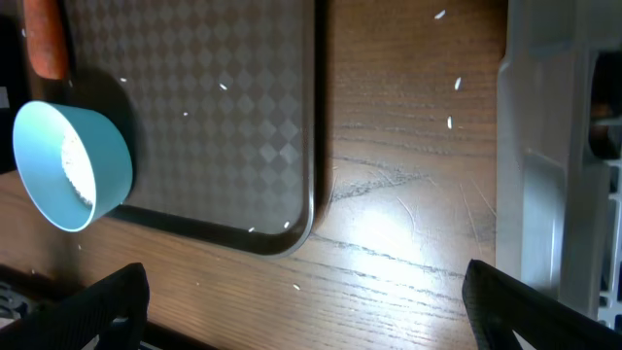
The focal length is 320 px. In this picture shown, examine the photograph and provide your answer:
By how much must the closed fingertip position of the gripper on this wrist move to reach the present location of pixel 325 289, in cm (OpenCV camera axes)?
(1.4, 5.7, 15.5)

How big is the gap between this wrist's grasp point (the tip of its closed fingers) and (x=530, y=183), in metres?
0.099

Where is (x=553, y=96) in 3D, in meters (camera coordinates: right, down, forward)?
(0.077, -0.024, 0.098)

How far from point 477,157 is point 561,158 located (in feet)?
0.316

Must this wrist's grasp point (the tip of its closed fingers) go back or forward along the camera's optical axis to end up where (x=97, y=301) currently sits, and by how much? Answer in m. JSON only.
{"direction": "back", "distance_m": 0.022}

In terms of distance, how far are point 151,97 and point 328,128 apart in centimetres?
16.5

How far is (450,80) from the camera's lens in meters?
0.180

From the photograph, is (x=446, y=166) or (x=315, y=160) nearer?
(x=446, y=166)

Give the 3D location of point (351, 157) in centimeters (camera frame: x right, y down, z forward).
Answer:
(2.9, -1.1, 21.6)

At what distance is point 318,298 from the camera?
25.5 centimetres

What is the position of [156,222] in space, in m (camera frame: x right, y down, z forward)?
(-0.146, 0.047, 0.303)

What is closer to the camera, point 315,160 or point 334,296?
point 315,160

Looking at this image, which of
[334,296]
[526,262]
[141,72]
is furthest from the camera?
[141,72]

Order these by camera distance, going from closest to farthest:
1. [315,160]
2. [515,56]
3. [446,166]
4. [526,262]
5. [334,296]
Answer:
[526,262], [515,56], [446,166], [315,160], [334,296]

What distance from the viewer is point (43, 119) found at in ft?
0.955

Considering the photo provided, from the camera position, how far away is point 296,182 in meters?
0.233

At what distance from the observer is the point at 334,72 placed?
0.678 feet

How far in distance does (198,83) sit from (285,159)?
0.310 feet

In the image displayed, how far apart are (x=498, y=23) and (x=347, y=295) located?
0.202 metres

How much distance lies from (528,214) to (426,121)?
0.081 metres

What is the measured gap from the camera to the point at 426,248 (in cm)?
20.9

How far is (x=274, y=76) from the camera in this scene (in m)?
0.220

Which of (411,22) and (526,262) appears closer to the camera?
(526,262)

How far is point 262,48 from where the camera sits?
22.0cm

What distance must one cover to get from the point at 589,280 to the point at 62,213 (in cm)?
39.6

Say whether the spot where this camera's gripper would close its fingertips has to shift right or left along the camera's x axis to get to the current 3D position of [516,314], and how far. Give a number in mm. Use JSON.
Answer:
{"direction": "right", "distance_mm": 49}

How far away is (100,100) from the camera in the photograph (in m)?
0.302
